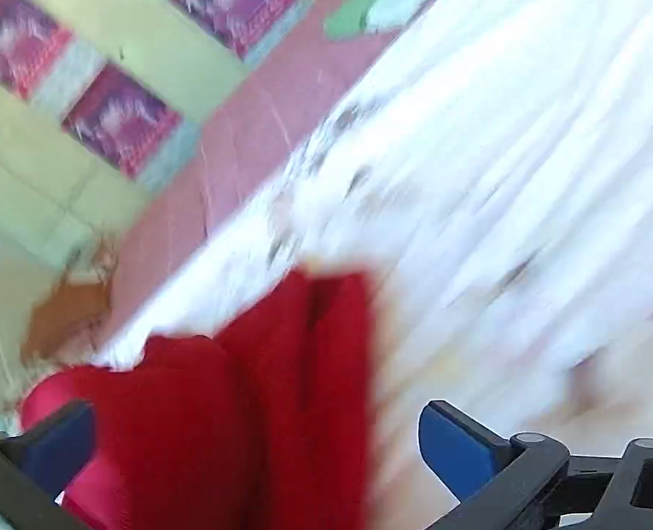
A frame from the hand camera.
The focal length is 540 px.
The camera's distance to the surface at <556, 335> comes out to 17 cm.
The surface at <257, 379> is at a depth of 23 cm.
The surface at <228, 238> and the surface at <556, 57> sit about 26 cm from each other.
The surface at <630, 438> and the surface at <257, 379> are 15 cm apart.
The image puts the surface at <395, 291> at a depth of 24 cm.
